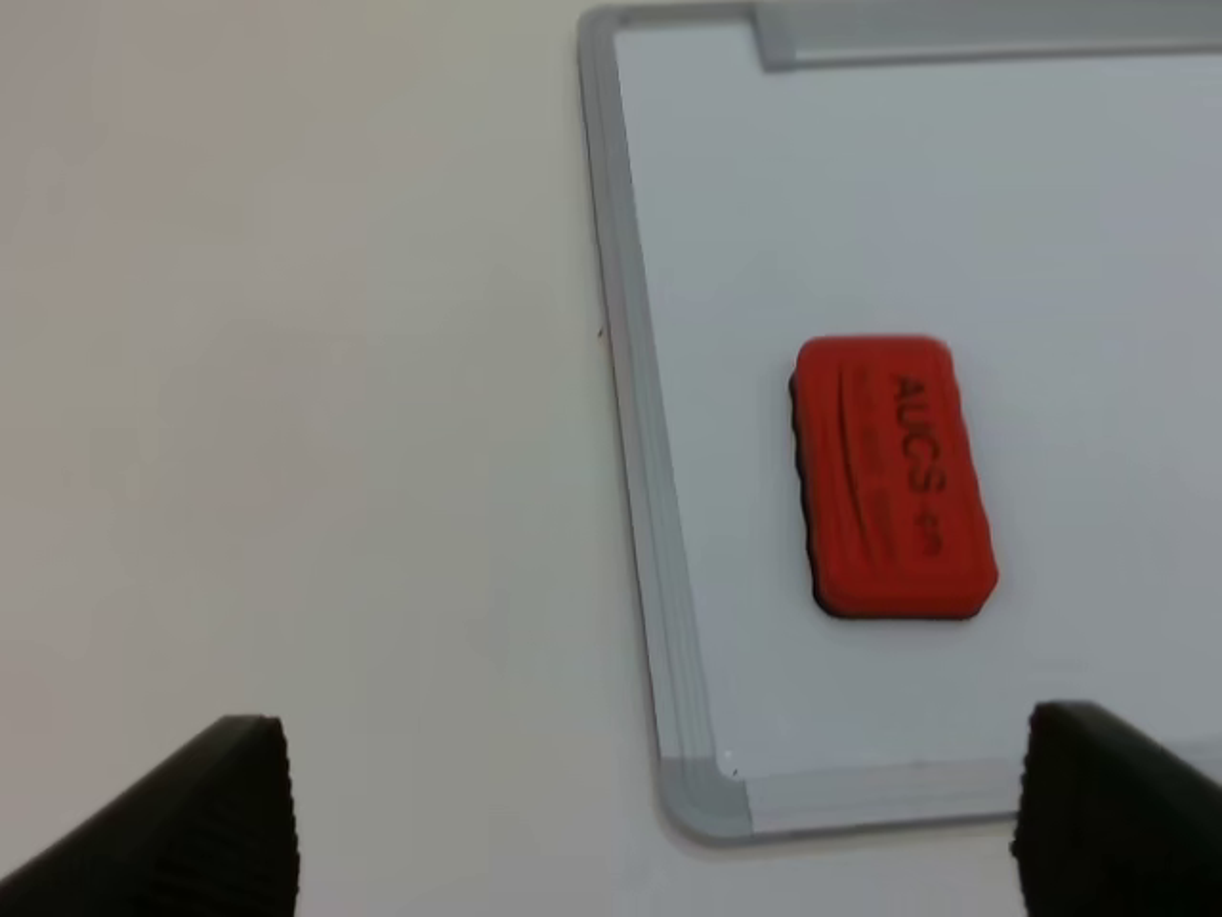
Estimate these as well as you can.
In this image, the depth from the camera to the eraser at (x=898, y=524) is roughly 39.0 centimetres.
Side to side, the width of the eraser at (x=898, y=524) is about 5.9 centimetres.
